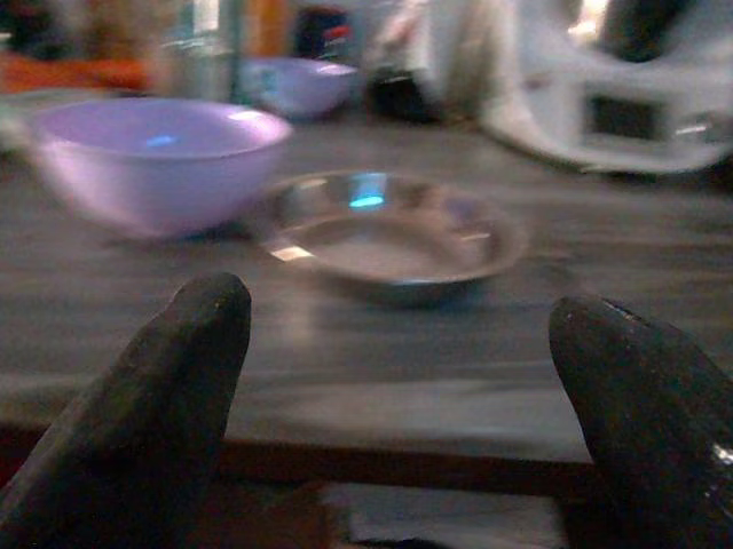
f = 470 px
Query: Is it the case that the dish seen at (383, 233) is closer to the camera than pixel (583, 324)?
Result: nope
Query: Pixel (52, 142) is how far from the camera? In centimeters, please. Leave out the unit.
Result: 23.2
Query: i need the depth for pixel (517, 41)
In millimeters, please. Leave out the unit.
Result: 543
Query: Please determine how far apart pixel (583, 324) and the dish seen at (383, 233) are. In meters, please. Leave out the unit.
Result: 0.221
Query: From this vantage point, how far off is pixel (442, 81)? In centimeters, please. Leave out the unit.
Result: 70.0
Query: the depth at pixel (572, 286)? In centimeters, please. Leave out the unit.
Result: 29.3
